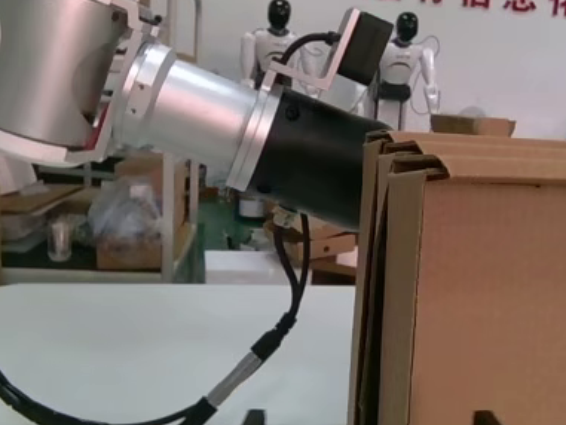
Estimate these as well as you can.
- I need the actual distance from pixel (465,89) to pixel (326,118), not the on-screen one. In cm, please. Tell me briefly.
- Around 435.2 cm, point to point.
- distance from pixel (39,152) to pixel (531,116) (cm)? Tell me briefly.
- ~463.3 cm
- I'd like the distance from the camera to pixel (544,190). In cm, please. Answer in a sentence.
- The depth is 20.9 cm.
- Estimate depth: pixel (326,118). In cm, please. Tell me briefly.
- About 36.5 cm.
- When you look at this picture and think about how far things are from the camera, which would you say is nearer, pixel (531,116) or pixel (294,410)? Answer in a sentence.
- Pixel (294,410) is closer.
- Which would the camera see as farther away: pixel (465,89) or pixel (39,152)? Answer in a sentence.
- I'd go with pixel (465,89).
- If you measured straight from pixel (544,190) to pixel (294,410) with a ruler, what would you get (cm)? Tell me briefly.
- approx 34.8 cm
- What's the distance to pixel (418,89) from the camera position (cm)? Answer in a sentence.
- It's about 375.5 cm away.
